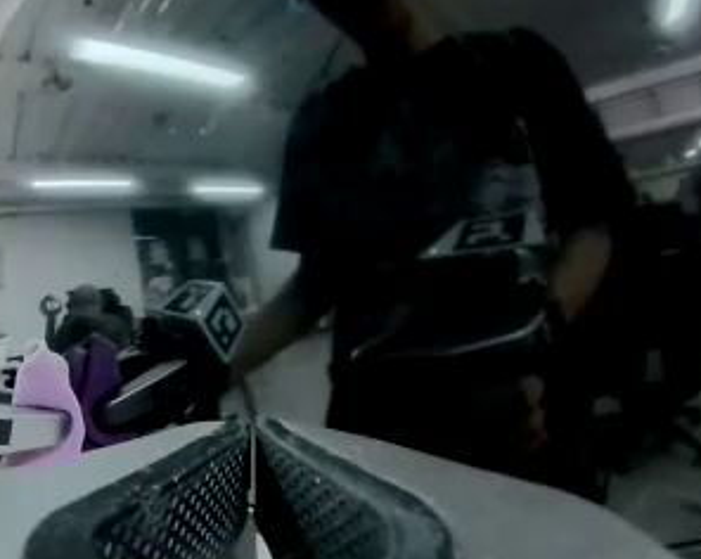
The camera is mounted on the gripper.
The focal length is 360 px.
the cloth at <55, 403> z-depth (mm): 207
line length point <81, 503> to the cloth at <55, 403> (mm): 233
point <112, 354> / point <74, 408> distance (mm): 55
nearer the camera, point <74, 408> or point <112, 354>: point <74, 408>
